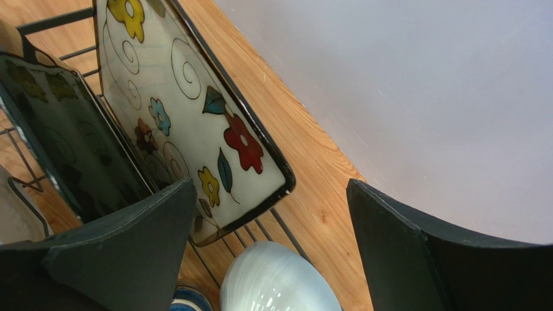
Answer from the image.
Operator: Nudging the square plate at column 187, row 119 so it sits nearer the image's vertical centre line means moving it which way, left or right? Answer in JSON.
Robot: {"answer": "right"}
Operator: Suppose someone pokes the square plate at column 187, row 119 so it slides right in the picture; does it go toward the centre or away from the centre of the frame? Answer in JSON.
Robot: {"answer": "toward the centre"}
